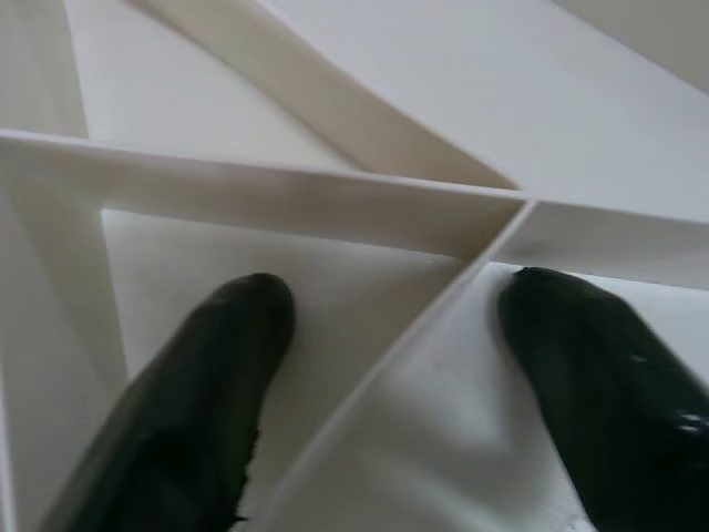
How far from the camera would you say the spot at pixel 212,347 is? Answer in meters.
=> About 0.067 meters.
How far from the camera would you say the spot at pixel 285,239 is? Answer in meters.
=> About 0.111 meters.
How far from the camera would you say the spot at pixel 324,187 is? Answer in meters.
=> About 0.081 meters.
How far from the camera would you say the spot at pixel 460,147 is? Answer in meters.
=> About 0.088 meters.
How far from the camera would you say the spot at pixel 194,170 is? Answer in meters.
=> About 0.081 meters.
